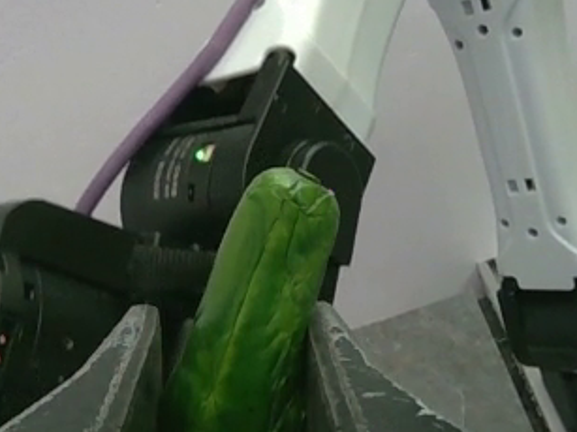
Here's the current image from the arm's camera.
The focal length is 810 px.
closer to camera (the point at (x=406, y=419) vs the green toy cucumber at (x=241, y=404)) ... The point at (x=406, y=419)
proximity winner the point at (x=47, y=284) vs the point at (x=226, y=357) ... The point at (x=226, y=357)
the point at (x=384, y=102) camera distance ... 30.7 inches
line length the point at (x=47, y=284) to the green toy cucumber at (x=241, y=404) ... 4.2 inches
